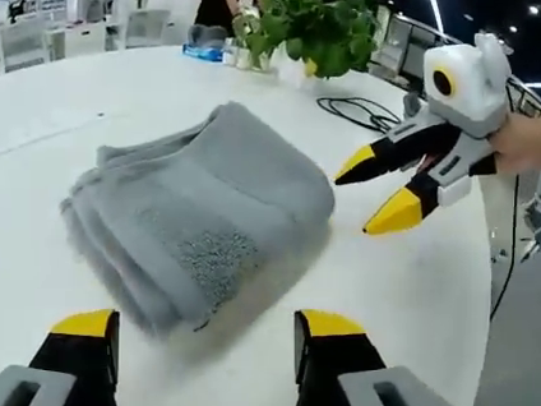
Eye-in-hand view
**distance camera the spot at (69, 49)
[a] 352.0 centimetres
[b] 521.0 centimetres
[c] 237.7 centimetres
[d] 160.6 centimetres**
d

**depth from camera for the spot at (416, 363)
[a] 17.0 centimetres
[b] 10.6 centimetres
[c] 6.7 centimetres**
a

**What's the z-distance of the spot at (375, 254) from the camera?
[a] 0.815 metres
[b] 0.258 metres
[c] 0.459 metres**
b

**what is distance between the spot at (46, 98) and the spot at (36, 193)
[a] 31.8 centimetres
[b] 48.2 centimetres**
a

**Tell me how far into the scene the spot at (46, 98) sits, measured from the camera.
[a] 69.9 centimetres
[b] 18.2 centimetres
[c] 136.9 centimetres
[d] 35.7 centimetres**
d

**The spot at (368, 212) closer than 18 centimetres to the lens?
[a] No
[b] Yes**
a

